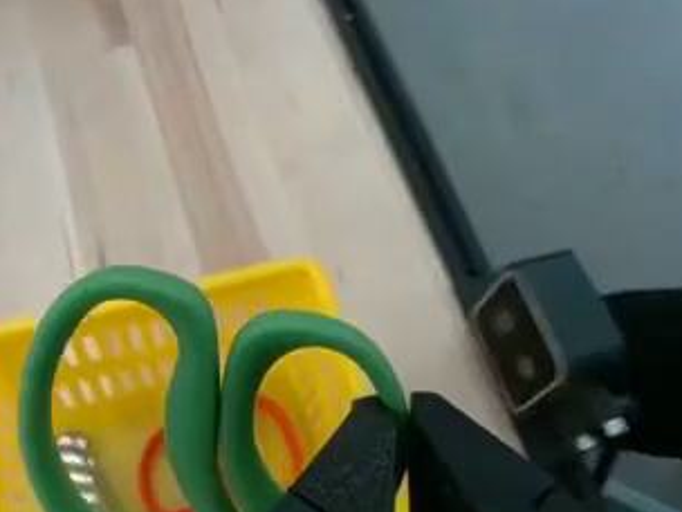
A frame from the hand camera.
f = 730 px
(1) pixel [259, 93] further from lens than pixel [39, 439]
Solution: Yes.
(2) Along the viewing direction, how far away is pixel [178, 389]? Reply in plain English.
Solution: Around 11.0 cm.
(3) Let me know the depth of pixel [604, 252]. Reply in plain English.
Solution: 131.6 cm or so.
(4) How far does the camera sit from pixel [398, 106]? Reply in plain English.
Solution: Somewhere near 34.8 cm.
(5) i need the depth for pixel [447, 3]
Reply in plain English.
Solution: Looks like 157.1 cm.
